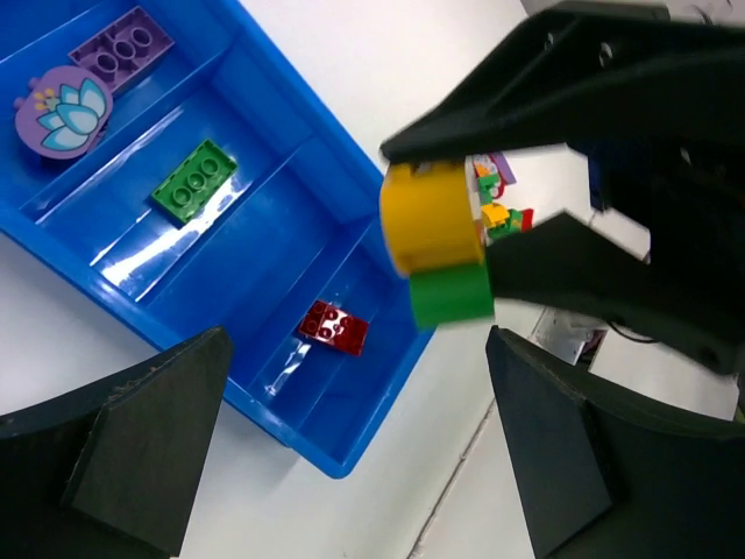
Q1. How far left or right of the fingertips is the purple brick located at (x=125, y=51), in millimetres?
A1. Estimate: 167 millimetres left.

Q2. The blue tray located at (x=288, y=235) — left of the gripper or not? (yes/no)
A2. Yes

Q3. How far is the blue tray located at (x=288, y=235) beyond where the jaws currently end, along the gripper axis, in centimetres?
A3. The blue tray located at (x=288, y=235): 20.0 centimetres.

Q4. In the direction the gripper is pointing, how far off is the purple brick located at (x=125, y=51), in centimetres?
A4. I'd say 24.4 centimetres.

